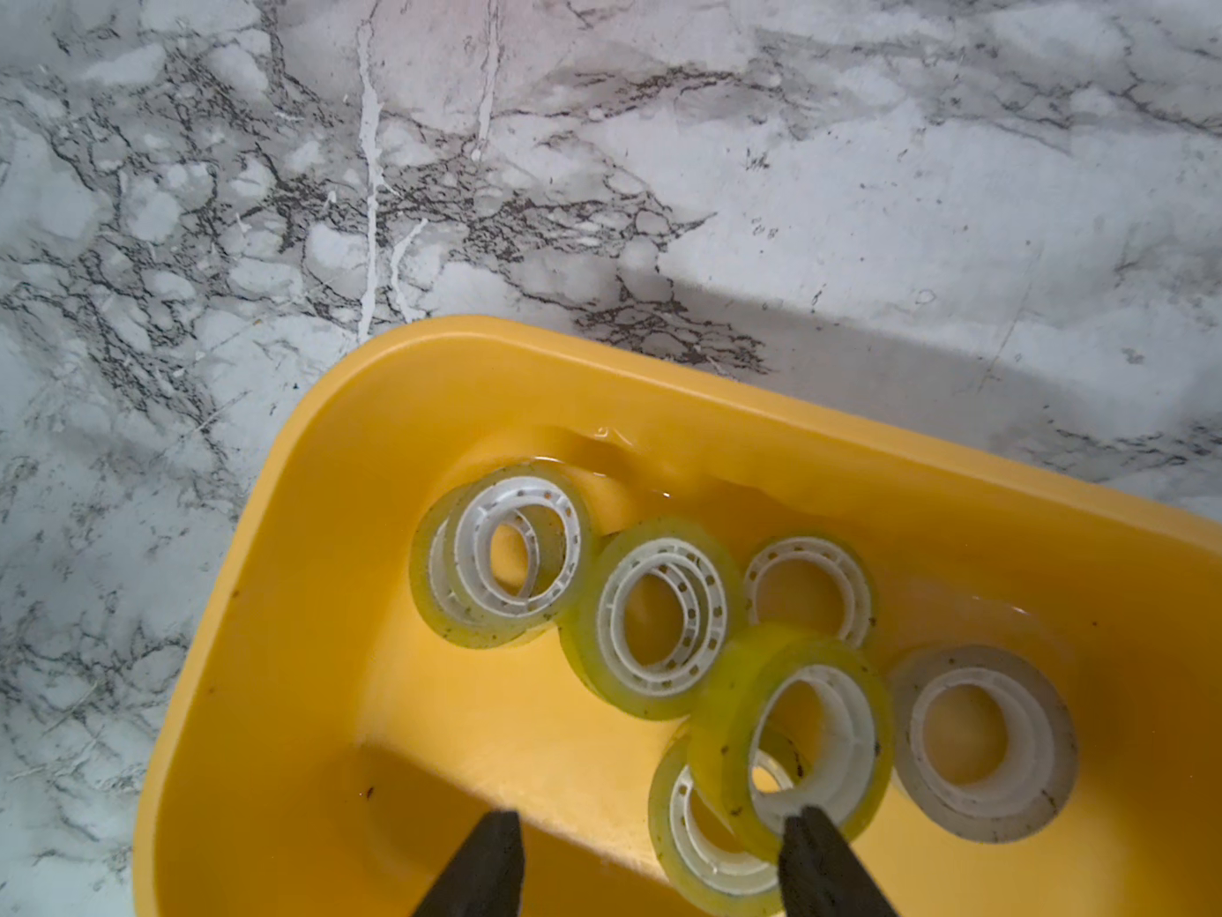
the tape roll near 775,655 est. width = 0.06 m
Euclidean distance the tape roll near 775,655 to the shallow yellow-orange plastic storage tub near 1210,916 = 0.11 m
